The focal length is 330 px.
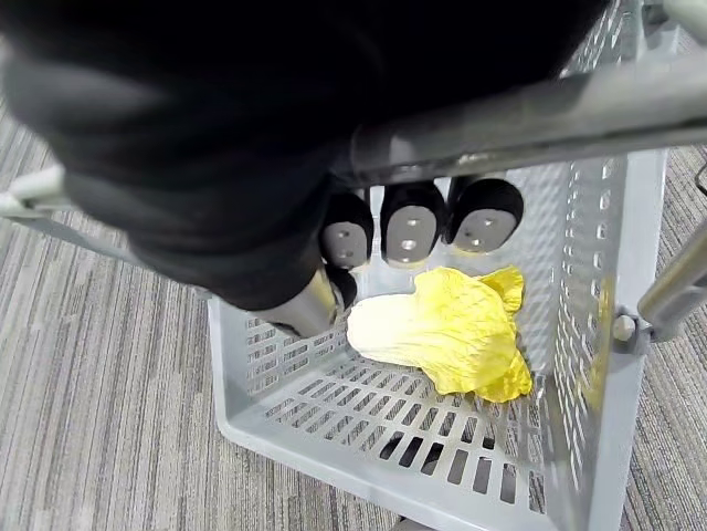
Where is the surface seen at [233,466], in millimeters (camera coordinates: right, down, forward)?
(-203, 339, 605)

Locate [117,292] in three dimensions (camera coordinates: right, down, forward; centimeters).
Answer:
(-55.0, 3.3, 80.6)

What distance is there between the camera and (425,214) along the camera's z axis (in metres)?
0.082

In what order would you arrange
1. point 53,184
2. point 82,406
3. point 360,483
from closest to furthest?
point 53,184 → point 360,483 → point 82,406

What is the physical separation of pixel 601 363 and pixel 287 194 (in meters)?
0.160

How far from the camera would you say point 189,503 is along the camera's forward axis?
589 mm

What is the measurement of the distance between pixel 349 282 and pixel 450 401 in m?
0.244

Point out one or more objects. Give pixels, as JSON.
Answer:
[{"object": "yellow-white cabbage", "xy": [442, 325]}]

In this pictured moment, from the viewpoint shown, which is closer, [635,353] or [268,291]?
[268,291]

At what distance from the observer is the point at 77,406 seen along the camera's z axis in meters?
0.704

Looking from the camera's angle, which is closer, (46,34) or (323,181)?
(46,34)

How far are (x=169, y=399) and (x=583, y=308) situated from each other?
73.1 cm

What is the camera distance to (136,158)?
4.7 cm

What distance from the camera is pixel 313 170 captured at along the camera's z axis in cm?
6.1

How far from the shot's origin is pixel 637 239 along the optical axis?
135 mm

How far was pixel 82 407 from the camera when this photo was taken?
703mm

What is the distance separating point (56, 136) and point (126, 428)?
807 mm

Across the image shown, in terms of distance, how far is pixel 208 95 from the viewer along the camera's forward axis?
0.045 metres
